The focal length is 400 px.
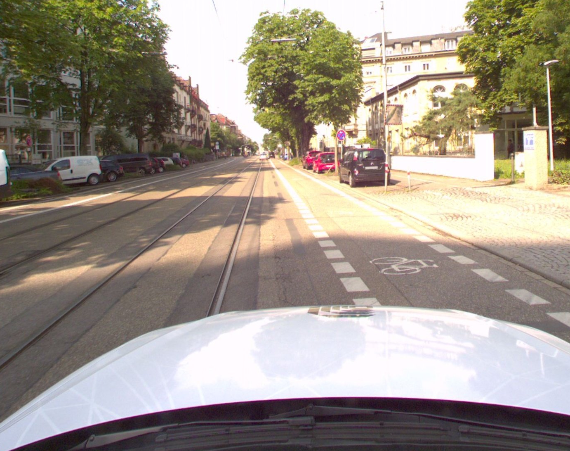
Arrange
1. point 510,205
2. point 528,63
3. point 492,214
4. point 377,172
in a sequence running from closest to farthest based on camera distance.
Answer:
point 492,214
point 510,205
point 377,172
point 528,63

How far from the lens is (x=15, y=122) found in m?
34.8

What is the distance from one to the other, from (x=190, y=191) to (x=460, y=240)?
495 inches

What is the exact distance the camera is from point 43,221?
10.6m

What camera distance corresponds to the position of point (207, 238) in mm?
7673

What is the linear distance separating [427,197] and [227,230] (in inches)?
279

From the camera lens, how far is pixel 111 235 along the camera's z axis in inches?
334

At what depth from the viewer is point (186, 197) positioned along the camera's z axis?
15322 mm

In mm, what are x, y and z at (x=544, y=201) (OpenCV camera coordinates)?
(7001, -573, 10033)

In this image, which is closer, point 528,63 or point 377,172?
point 377,172

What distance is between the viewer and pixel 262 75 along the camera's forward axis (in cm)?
3574

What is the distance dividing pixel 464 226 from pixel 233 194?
9.54 meters

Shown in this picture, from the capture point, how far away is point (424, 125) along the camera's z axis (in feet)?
93.6

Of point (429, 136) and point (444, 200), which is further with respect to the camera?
point (429, 136)

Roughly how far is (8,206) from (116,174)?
41.8 feet

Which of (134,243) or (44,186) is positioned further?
(44,186)

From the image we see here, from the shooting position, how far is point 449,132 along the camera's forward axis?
2806cm

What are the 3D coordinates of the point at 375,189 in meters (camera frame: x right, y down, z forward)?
(3.71, -1.44, 15.89)

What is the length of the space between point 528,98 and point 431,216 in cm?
1548

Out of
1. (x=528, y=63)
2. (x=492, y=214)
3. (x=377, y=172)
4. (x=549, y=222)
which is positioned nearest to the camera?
(x=549, y=222)

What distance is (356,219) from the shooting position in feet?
30.5

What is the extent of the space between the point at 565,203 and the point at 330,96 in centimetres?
1673

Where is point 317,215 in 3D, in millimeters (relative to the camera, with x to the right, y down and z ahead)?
(863, -265, 10021)
